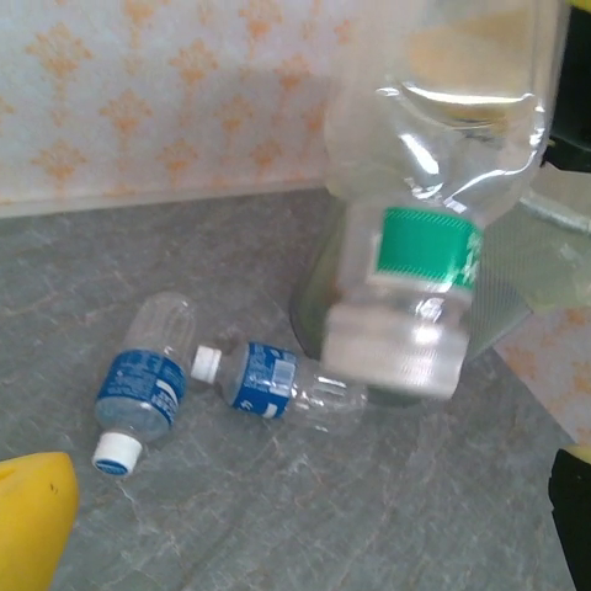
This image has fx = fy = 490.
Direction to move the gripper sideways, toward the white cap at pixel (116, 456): left.
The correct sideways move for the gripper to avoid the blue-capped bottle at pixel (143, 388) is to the right.
